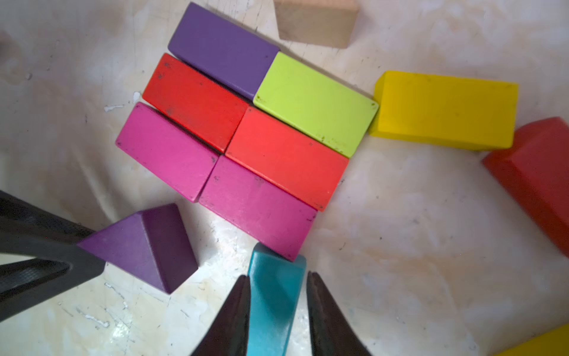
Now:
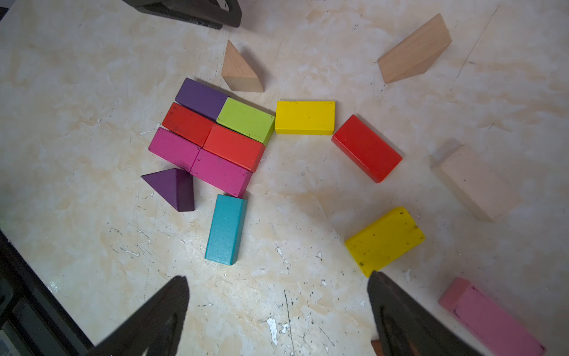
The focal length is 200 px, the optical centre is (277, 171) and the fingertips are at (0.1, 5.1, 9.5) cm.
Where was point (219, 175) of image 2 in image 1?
[257, 214]
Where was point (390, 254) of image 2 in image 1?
out of view
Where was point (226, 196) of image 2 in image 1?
[271, 257]
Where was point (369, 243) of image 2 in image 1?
out of view
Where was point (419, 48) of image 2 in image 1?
out of view
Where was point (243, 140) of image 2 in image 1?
[309, 148]
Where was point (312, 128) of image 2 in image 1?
[462, 137]
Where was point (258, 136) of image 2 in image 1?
[342, 142]
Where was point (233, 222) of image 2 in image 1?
[284, 307]
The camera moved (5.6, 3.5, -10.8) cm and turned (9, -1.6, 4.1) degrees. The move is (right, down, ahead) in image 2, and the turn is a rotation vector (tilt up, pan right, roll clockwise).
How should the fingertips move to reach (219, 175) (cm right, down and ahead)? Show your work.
Same point in image 1: (257, 214)
Lens distortion: small
Corrected for the turn = (257, 214) rotated by (-9, 1.6, -4.1) degrees = (266, 249)
Disparity in y = 249 − 175 = 74 px
Pixels from centre = 249 − 171 = 78 px
Depth = (focal length × move down − pixels from centre × move ahead) / disparity = (200 × 3.5 − 78 × (-10.8)) / 74 = (700 − (-842.4)) / 74 = 1542.4 / 74 = 20.8 cm
Right of the camera = (x − centre x) × depth / focal length = (219 − 277) × 20.8 / 200 = -6.0 cm
Down from the camera = (y − centre y) × depth / focal length = (175 − 171) × 20.8 / 200 = 0.4 cm
Offset = (right, down, depth) − fingertips = (-6.0, 0.4, 20.8) − (0.1, 5.1, 9.5) = (-6.1, -4.7, 11.3) cm
Would the fingertips close on that exact spot? no
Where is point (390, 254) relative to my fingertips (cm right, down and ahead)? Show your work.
Same point in image 1: out of view, so can't triangulate
Depth ≈ 17.4 cm
Right of the camera ≈ 9.9 cm
Down from the camera ≈ 6.8 cm
Offset = (right, down, depth) − fingertips = (9.9, 6.8, 17.4) − (0.1, 5.1, 9.5) = (9.8, 1.7, 7.9) cm
Would the fingertips close on that exact spot? no
